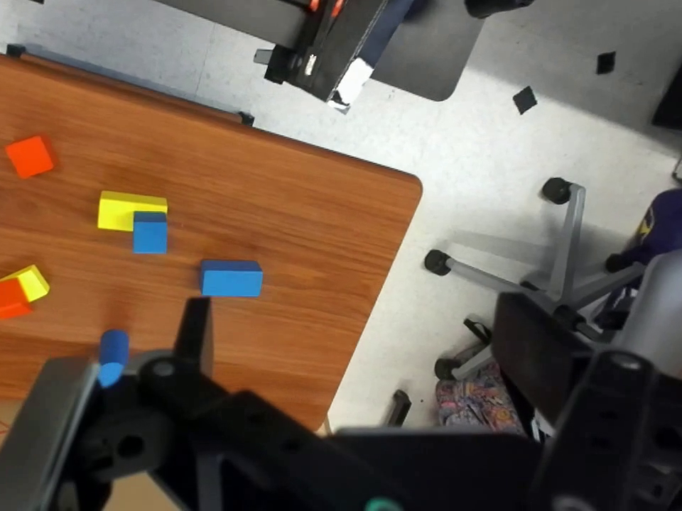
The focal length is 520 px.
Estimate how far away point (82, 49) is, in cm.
110.3
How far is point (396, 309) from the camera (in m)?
1.523
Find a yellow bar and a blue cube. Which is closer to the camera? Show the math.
Yellow bar: pixel (120, 204), depth: about 45.9 cm
Blue cube: pixel (230, 277), depth: about 51.4 cm
Comparison: 45.9 < 51.4
Closer to the camera: yellow bar
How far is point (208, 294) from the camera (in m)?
0.514
